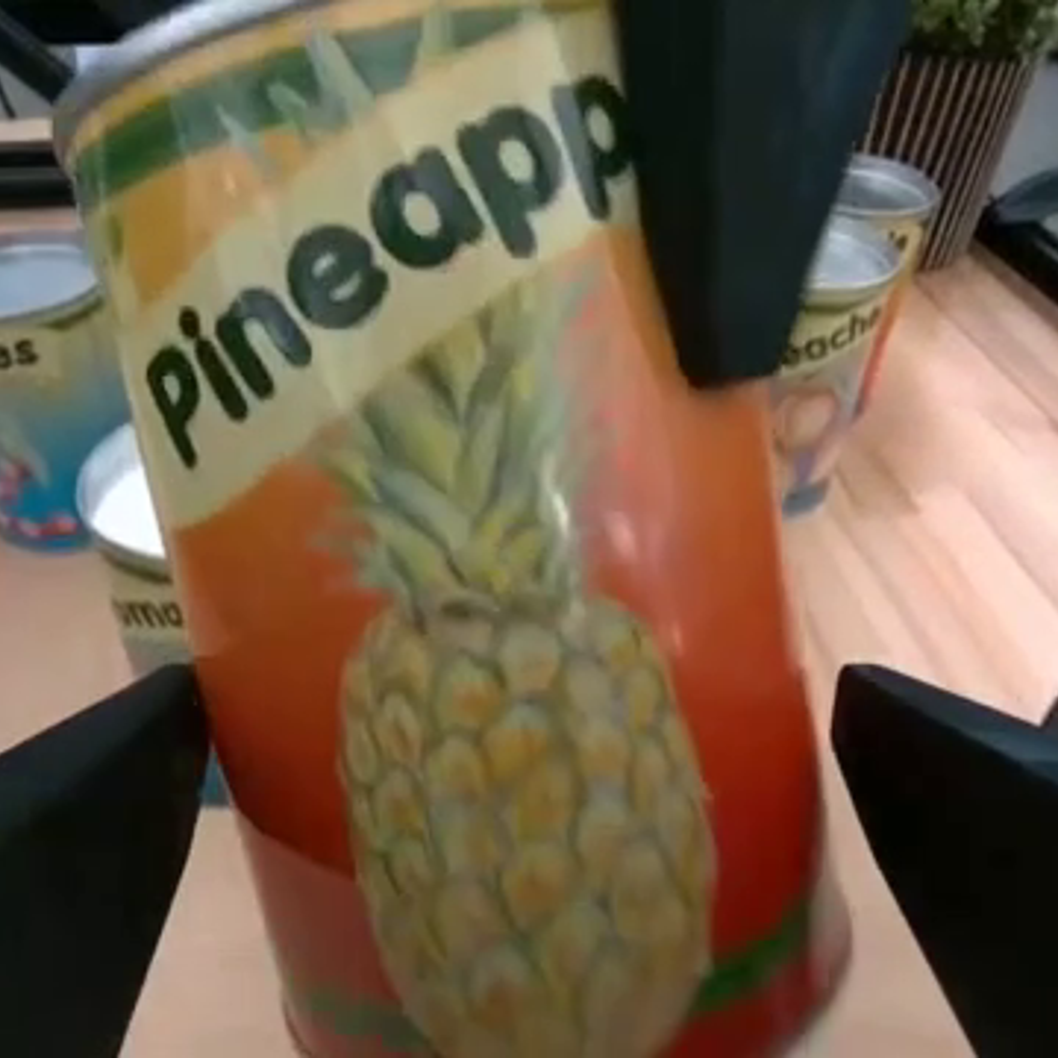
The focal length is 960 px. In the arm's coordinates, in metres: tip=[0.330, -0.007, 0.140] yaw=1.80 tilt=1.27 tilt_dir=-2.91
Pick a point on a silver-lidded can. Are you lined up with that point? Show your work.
Silver-lidded can: pixel (116, 495)
Spot straight below the gripper: (539, 699)
Offset right in the image ≈ -0.091 m
Offset up in the image ≈ 0.113 m
Image right, in the arm's axes = (cos(yaw), sin(yaw)) = (cos(1.80), sin(1.80)) = (-0.227, 0.974)
Image up, in the arm's axes = (-sin(yaw), cos(yaw)) = (-0.974, -0.227)
Move = offset right × image right + offset up × image up = -0.091 × (-0.227, 0.974) + 0.113 × (-0.974, -0.227) = (-0.089, -0.114) m
Goal = tip + move = (0.330, -0.007) + (-0.089, -0.114) = (0.241, -0.121) m
Distance to move = √((-0.089)² + (-0.114)²) = 0.145 m
Lined up (within 0.02 m)? 0.145 ≥ 0.02, so no
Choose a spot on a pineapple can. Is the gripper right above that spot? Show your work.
Pineapple can: pixel (468, 515)
Spot straight below the gripper: (539, 699)
Offset right in the image ≈ -0.009 m
Offset up in the image ≈ -0.012 m, ignoring height (the point only appears above the landing spot because of the viewpoint)
Image right, in the arm's axes = (cos(yaw), sin(yaw)) = (cos(1.80), sin(1.80)) = (-0.227, 0.974)
Image up, in the arm's axes = (-sin(yaw), cos(yaw)) = (-0.974, -0.227)
Move = offset right × image right + offset up × image up = -0.009 × (-0.227, 0.974) + (-0.012) × (-0.974, -0.227) = (0.014, -0.006) m
Goal = tip + move = (0.330, -0.007) + (0.014, -0.006) = (0.344, -0.013) m
Distance to move = √(0.014² + (-0.006)²) = 0.015 m
Lined up (within 0.02 m)? 0.015 < 0.02, so yes
